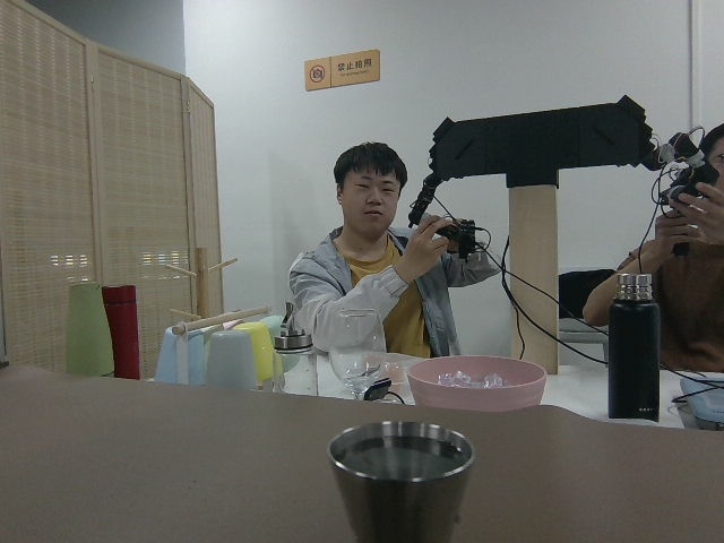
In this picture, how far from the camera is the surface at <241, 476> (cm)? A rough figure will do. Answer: 42 cm
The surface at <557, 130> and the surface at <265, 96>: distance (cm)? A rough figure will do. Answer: 202 cm
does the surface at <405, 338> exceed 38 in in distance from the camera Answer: yes
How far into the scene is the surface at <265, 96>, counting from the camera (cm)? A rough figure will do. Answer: 275 cm
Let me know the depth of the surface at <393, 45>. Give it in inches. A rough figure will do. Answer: 99 in
